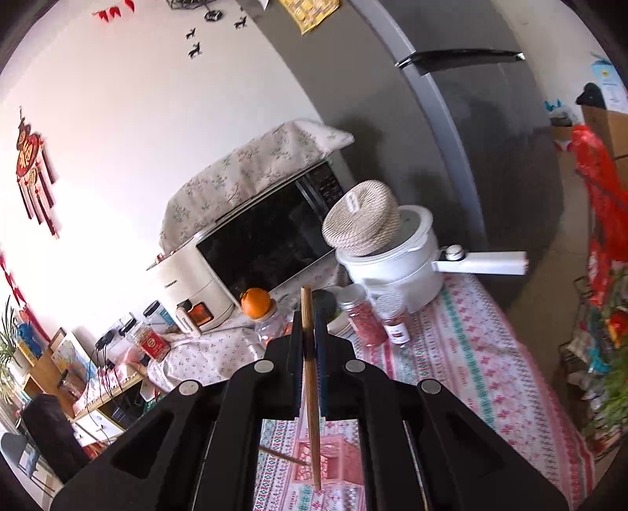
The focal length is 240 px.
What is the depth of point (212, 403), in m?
0.067
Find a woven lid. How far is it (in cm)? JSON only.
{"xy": [363, 220], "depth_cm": 44.9}
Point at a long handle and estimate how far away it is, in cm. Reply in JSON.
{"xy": [308, 309], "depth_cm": 12.3}
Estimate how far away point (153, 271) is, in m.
0.679
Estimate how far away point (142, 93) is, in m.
0.669
